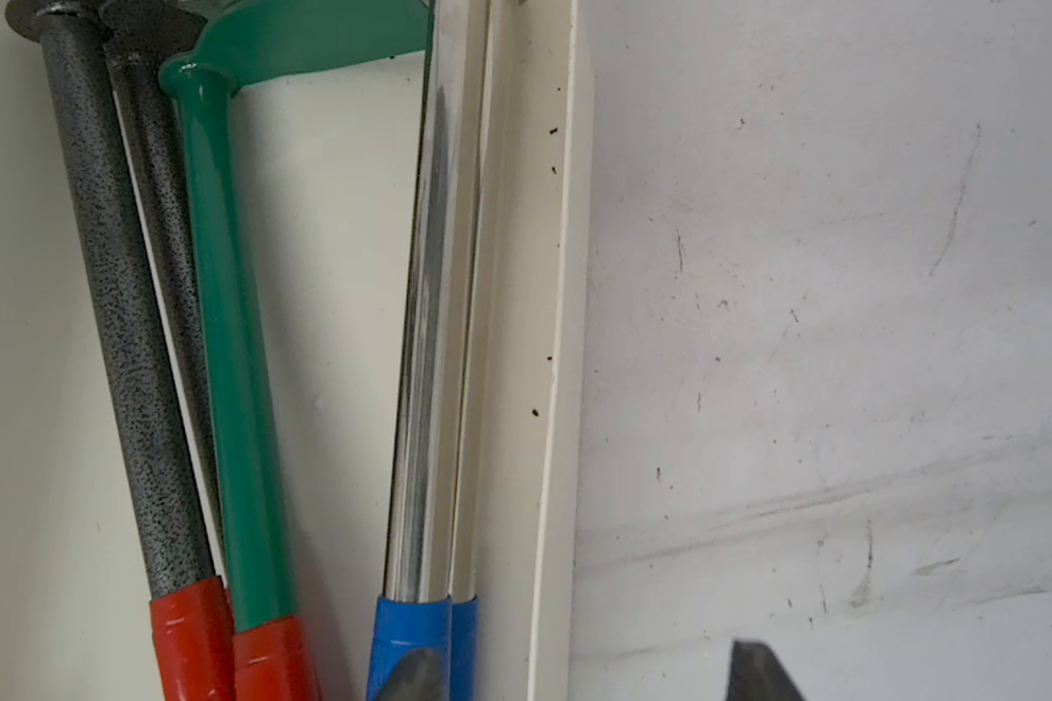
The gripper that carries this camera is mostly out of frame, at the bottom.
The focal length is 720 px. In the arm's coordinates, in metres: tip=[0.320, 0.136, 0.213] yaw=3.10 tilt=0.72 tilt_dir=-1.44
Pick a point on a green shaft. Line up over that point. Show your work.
Green shaft: pixel (244, 430)
Going straight down, the gripper lands at: (660, 545)
Offset right in the image ≈ -0.161 m
Offset up in the image ≈ 0.040 m
Image right, in the arm's axes = (cos(yaw), sin(yaw)) = (cos(3.10), sin(3.10)) = (-0.999, 0.042)
Image up, in the arm's axes = (-sin(yaw), cos(yaw)) = (-0.042, -0.999)
Move = offset right × image right + offset up × image up = -0.161 × (-0.999, 0.042) + 0.040 × (-0.042, -0.999) = (0.159, -0.047) m
Target = tip + move = (0.320, 0.136) + (0.159, -0.047) = (0.479, 0.089) m
Length of the move = √(0.159² + (-0.047)²) = 0.166 m
Lined up to begin with (within 0.02 m)? 0.166 ≥ 0.02, so no
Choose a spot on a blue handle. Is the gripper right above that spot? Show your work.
Blue handle: pixel (464, 608)
Going straight down, the gripper lands at: (660, 545)
Offset right in the image ≈ -0.072 m
Offset up in the image ≈ -0.020 m
Image right, in the arm's axes = (cos(yaw), sin(yaw)) = (cos(3.10), sin(3.10)) = (-0.999, 0.042)
Image up, in the arm's axes = (-sin(yaw), cos(yaw)) = (-0.042, -0.999)
Move = offset right × image right + offset up × image up = -0.072 × (-0.999, 0.042) + (-0.020) × (-0.042, -0.999) = (0.073, 0.017) m
Target = tip + move = (0.320, 0.136) + (0.073, 0.017) = (0.393, 0.153) m
Length of the move = √(0.073² + 0.017²) = 0.075 m
Lined up (within 0.02 m)? 0.075 ≥ 0.02, so no
